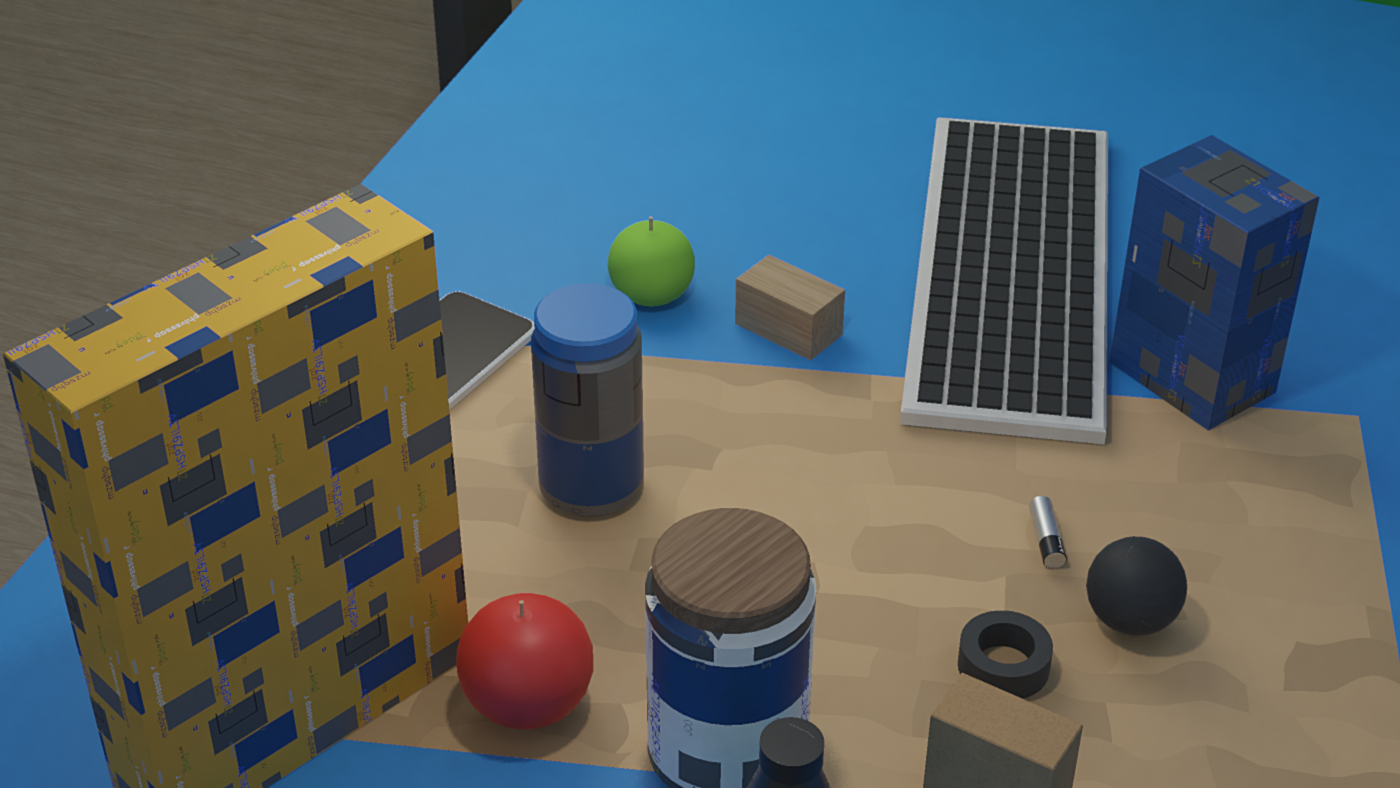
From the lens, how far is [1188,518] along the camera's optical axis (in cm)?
131.8

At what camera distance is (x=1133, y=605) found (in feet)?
3.952

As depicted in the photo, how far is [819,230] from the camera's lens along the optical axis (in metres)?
1.556

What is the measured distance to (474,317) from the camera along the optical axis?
4.786 ft

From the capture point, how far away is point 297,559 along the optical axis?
1080 millimetres

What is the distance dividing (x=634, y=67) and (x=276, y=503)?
768 millimetres

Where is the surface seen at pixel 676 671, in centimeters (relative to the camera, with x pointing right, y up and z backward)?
(-1.2, -13.9, -108.1)

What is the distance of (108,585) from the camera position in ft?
3.279

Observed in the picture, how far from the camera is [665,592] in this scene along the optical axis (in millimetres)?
1062

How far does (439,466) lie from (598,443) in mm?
167

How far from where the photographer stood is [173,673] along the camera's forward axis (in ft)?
3.460

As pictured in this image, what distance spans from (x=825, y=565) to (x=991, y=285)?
291 millimetres

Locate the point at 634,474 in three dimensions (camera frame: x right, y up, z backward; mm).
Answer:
(-40, -49, -1307)

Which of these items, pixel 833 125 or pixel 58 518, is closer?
pixel 58 518

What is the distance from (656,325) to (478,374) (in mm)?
133

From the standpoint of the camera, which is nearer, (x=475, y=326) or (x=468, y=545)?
(x=468, y=545)

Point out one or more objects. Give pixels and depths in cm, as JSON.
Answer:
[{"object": "jar", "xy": [588, 399], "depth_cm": 125.1}, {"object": "ball", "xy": [1136, 586], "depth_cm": 120.3}]

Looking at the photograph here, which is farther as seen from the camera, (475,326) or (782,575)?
(475,326)
